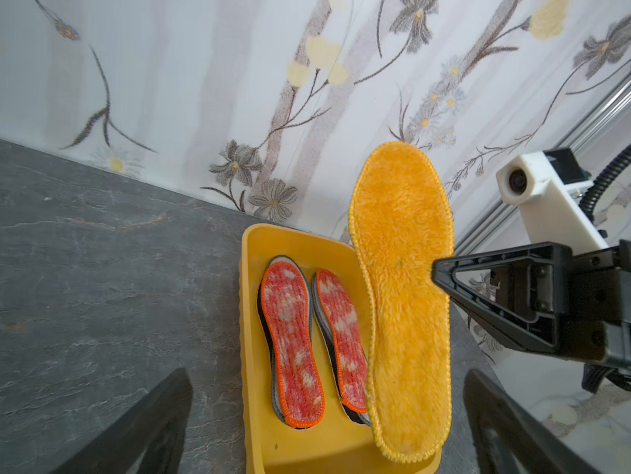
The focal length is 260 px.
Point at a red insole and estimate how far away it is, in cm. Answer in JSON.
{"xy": [285, 301], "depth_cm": 40.0}
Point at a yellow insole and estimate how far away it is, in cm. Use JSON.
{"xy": [401, 218], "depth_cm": 20.2}
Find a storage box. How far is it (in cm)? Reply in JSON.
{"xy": [335, 446], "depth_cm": 32.2}
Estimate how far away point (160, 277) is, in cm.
36.2
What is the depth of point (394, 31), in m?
0.46
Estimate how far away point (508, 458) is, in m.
0.07
